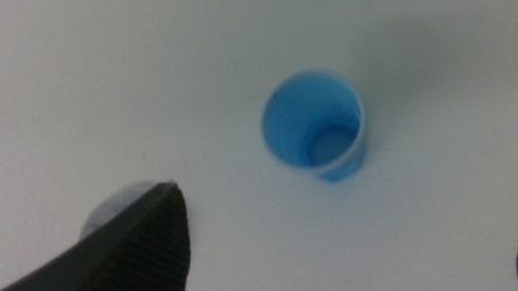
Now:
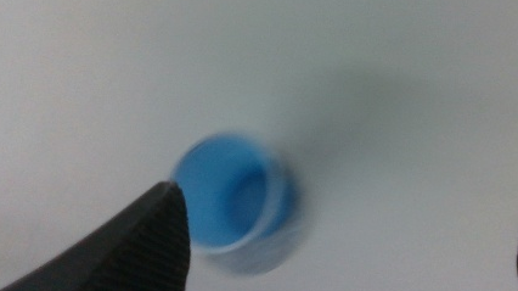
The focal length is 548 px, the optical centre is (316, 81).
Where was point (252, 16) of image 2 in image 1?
[104, 79]
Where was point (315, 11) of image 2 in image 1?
[158, 60]
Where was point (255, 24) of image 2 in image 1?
[109, 85]
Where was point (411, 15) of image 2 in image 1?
[238, 41]
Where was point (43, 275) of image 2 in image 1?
on the gripper
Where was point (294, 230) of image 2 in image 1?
hidden
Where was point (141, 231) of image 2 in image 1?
on the gripper
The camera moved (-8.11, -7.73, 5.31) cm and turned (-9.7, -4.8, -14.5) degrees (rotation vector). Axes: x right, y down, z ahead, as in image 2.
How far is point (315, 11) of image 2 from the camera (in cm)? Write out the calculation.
In image 1: (158, 60)
Lens distortion: small
Without the rotation = (158, 60) rotated by (9.7, 4.8, 14.5) degrees = (225, -66)
Disparity in x = 225 - 315 = -90 px
Pixels from centre = 225 - 316 = -91 px
Depth = (focal length * move right - pixels from centre * move ahead) / disparity = (548 * (-8.11) - (-91) * 5.31) / (-90) = (-4444.28 - (-483.21)) / (-90) = -3961.07 / (-90) = 44.0 cm
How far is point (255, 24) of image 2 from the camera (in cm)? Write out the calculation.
In image 1: (109, 85)
Lens distortion: small
Without the rotation = (109, 85) rotated by (9.7, 4.8, 14.5) degrees = (173, -53)
Disparity in x = 173 - 255 = -82 px
Pixels from centre = 173 - 316 = -143 px
Depth = (focal length * move right - pixels from centre * move ahead) / disparity = (548 * (-8.11) - (-143) * 5.31) / (-82) = (-4444.28 - (-759.33)) / (-82) = -3684.95 / (-82) = 44.9 cm
